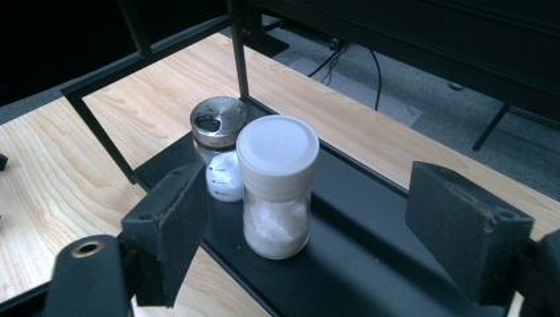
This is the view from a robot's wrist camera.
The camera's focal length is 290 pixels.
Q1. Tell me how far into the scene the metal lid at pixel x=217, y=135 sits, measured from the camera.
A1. 24.6 cm

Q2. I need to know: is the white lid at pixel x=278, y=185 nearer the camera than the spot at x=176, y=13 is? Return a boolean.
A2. True

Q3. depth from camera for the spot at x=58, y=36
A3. 134.7 cm

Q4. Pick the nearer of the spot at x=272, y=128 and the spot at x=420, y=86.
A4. The spot at x=272, y=128

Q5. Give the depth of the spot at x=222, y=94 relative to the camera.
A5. 46.5 cm

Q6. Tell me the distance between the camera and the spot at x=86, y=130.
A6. 41.6 cm

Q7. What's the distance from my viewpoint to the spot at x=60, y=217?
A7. 32.9 cm

